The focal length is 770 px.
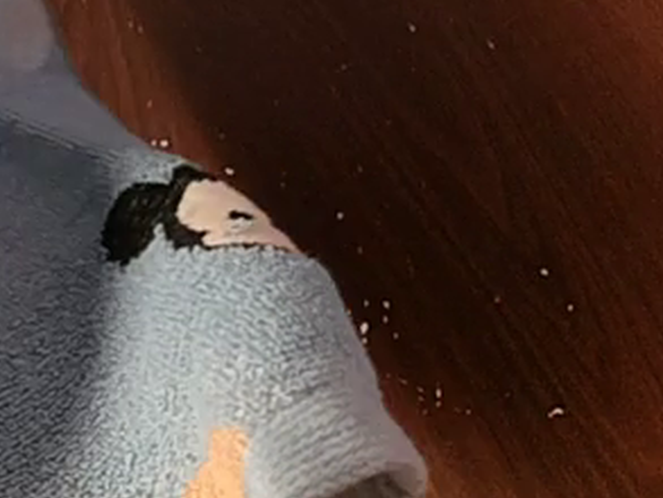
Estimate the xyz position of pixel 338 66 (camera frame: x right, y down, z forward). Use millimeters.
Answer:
(4, -103, 427)

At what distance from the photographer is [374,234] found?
0.391 metres

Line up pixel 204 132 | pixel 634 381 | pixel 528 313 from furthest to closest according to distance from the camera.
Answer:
pixel 204 132 → pixel 528 313 → pixel 634 381

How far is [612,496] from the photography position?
31.8 cm

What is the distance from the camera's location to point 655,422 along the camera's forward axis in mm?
322

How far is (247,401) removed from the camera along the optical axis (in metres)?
0.107

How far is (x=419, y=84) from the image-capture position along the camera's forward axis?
16.08 inches

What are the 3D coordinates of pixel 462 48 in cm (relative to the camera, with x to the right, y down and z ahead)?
(7.3, -10.8, 40.7)

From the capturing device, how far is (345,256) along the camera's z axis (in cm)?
39.2

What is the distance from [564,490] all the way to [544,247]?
0.115m

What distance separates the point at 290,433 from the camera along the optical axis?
0.100 meters

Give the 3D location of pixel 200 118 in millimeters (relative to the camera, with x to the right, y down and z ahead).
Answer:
(-78, -77, 444)

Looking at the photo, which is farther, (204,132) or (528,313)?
(204,132)

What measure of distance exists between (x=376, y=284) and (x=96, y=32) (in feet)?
0.889

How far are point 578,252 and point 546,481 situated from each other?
108 millimetres

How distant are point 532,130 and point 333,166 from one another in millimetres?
107

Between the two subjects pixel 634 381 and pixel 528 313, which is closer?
pixel 634 381

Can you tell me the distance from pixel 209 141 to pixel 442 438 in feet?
0.700

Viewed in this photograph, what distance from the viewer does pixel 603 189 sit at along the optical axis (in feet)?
1.186

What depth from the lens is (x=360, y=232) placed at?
0.393m

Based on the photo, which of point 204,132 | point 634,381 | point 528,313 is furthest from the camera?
point 204,132

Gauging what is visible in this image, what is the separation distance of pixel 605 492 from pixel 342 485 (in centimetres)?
26.7

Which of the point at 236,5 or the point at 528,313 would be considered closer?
the point at 528,313
